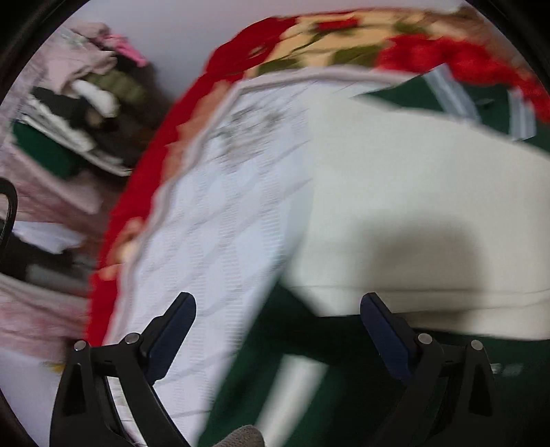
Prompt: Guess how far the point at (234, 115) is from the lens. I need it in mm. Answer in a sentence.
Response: Looking through the camera, the point at (234, 115) is about 330 millimetres away.

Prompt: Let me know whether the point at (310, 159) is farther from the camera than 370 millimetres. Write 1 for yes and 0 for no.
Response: 0

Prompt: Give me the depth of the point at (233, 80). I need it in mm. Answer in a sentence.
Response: The photo places the point at (233, 80) at a depth of 389 millimetres.

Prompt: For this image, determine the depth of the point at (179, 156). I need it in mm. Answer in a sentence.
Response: Along the camera's viewing axis, the point at (179, 156) is 349 millimetres out.

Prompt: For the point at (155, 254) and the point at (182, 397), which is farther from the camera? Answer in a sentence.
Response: Of the point at (155, 254) and the point at (182, 397), the one sitting further away is the point at (155, 254).

